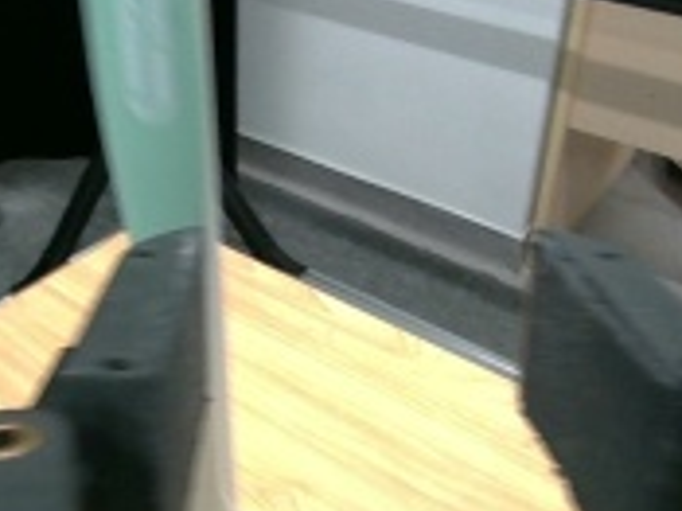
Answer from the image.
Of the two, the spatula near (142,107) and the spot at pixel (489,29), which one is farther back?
The spot at pixel (489,29) is the more distant one.
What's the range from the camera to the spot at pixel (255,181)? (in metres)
1.98 m.
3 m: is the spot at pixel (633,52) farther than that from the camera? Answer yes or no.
No
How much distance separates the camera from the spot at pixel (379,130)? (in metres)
Looks like 1.76 m.
